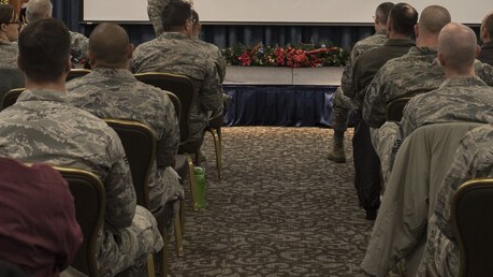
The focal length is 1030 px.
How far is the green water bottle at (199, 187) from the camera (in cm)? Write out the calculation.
Opposite edges: (198, 165), (200, 209)
Physical size ≈ 26.3 cm
Size in the image = √((200 − 198)² + (209 − 165)²) = 44 px
Distance from the camera = focal length × physical size / size in the image = 1030 × 26.3 / 44 = 615.7 cm
